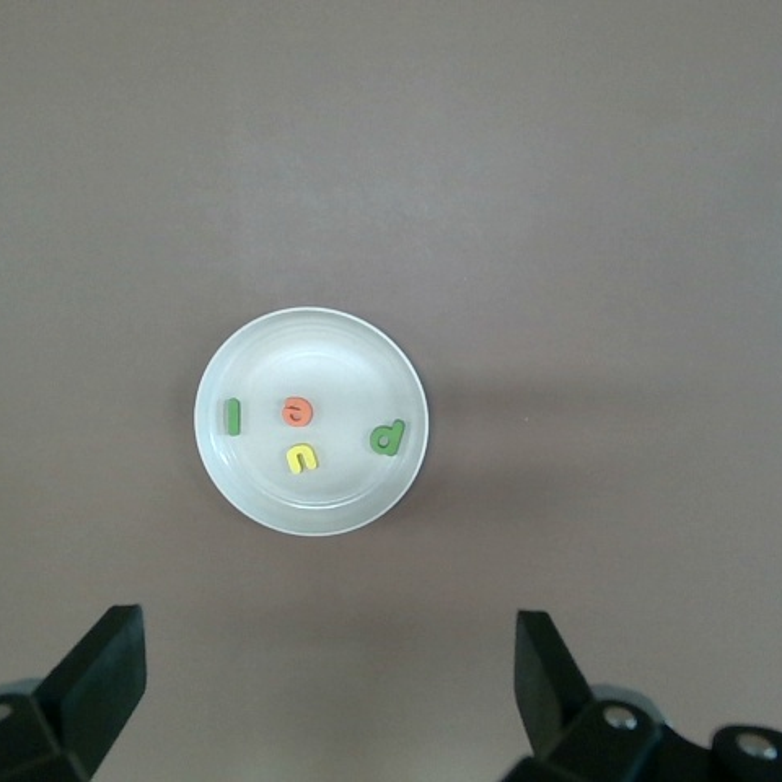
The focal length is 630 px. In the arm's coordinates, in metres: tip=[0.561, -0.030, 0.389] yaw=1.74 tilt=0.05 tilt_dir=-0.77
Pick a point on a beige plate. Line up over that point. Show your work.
Beige plate: at (311, 351)
Where the gripper would land: (378, 397)
Gap right in the image ≈ -0.057 m
Gap up in the image ≈ 0.041 m
Image right, in the arm's axes = (cos(yaw), sin(yaw)) = (cos(1.74), sin(1.74)) = (-0.168, 0.986)
Image up, in the arm's axes = (-sin(yaw), cos(yaw)) = (-0.986, -0.168)
Move = gap right × image right + gap up × image up = -0.057 × (-0.168, 0.986) + 0.041 × (-0.986, -0.168) = (-0.031, -0.063) m
Goal = tip + move = (0.561, -0.030) + (-0.031, -0.063) = (0.530, -0.093) m
Length of the move = √((-0.031)² + (-0.063)²) = 0.070 m
Lined up before moving (within 0.02 m)? 0.070 ≥ 0.02, so no
